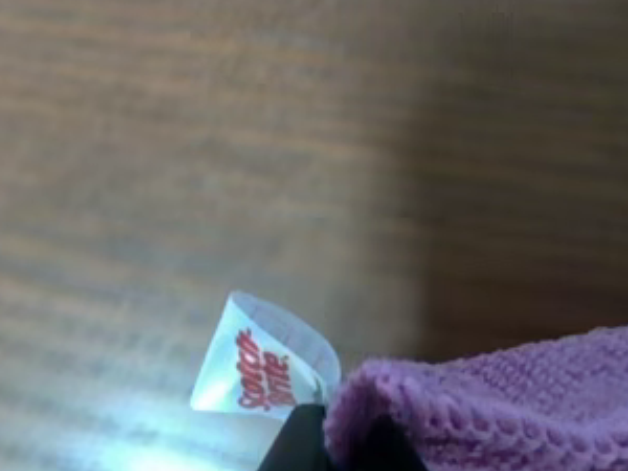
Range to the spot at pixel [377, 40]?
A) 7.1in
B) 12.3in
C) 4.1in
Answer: A
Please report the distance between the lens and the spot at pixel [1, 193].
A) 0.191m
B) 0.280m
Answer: A
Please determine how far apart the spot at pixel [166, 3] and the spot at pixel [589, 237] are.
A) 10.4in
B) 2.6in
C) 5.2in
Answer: C
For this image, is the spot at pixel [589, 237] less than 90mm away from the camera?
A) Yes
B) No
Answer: B
